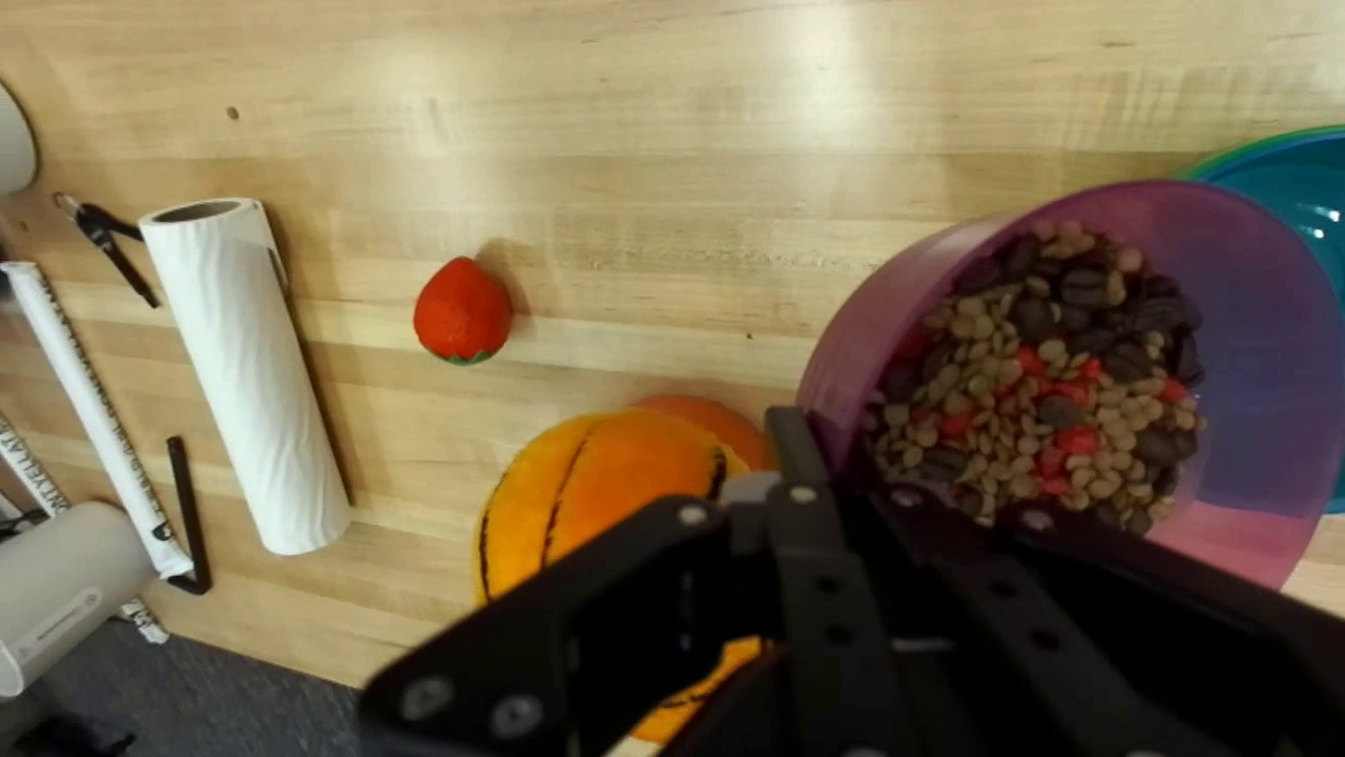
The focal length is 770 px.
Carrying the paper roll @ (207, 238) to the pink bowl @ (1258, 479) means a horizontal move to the right in the frame.
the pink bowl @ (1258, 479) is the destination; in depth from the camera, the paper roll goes closer
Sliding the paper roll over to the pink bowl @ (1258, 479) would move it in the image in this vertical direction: down.
